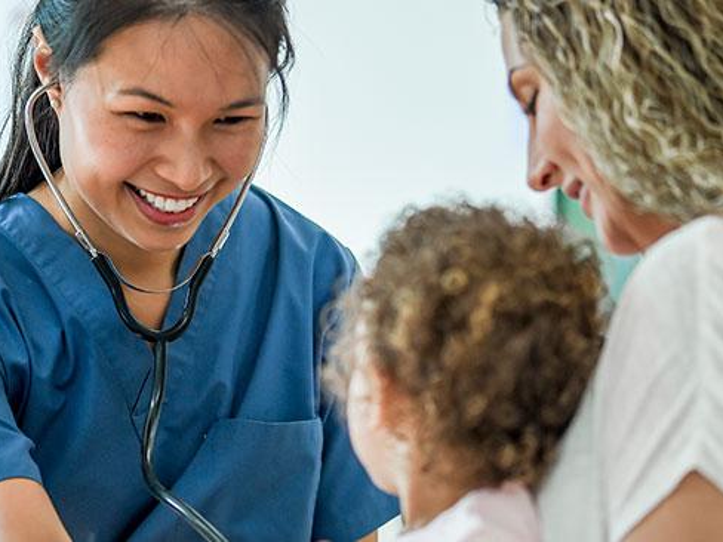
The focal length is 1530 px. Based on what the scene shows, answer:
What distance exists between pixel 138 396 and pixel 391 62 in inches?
71.2

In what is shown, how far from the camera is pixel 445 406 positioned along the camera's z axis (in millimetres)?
902

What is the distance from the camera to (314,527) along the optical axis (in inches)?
65.6

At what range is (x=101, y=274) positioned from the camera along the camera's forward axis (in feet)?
5.05

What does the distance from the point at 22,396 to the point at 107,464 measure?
105 millimetres

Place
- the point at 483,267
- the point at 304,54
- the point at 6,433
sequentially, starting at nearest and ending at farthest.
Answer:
the point at 483,267, the point at 6,433, the point at 304,54

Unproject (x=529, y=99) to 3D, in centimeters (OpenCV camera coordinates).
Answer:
(11, -11, 100)

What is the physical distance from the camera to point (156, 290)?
158 cm

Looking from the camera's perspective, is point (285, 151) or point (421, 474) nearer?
point (421, 474)

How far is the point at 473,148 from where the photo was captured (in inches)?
128

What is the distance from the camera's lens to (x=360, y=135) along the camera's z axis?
10.7 ft

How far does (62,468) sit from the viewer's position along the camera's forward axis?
58.4 inches

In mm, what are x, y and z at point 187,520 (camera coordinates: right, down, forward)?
(-166, 238, 1456)

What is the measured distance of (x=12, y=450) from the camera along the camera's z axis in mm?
1334

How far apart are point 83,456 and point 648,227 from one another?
710mm

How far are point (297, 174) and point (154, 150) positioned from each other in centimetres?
184

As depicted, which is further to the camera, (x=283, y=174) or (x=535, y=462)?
(x=283, y=174)

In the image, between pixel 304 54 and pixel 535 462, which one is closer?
pixel 535 462

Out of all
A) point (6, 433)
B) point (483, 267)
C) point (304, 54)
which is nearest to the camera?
point (483, 267)

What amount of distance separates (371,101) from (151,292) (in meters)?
1.69

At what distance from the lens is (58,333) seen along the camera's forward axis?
59.1 inches

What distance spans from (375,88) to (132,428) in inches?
71.5

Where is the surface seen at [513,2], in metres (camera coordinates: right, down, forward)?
(0.10, -0.18, 1.00)
